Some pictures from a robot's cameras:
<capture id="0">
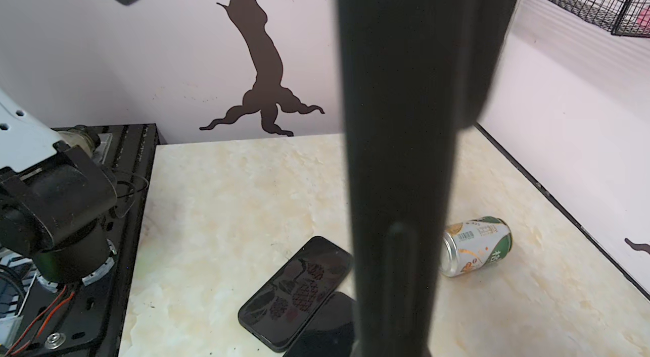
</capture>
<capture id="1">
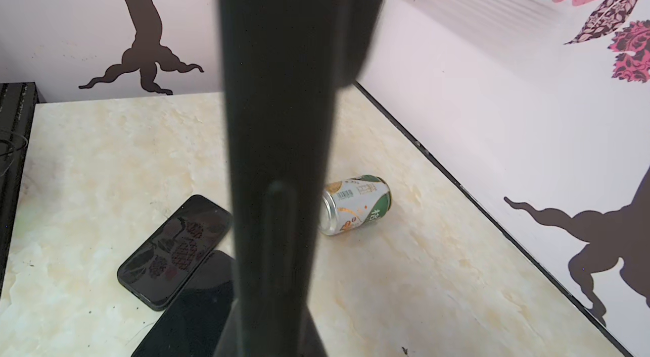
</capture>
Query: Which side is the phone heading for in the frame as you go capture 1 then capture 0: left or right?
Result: right
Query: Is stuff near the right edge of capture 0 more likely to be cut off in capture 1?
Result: no
